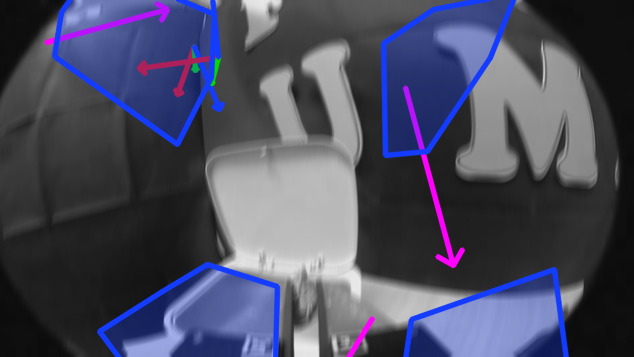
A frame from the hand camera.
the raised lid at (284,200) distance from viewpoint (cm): 25.6
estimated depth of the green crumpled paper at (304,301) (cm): 11.5
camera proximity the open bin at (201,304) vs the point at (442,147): open bin at (201,304)
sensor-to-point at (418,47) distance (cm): 29.9
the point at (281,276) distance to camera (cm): 28.6
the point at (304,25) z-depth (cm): 39.7
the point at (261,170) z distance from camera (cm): 24.4
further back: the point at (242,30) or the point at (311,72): point at (242,30)
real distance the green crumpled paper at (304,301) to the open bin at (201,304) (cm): 20.2
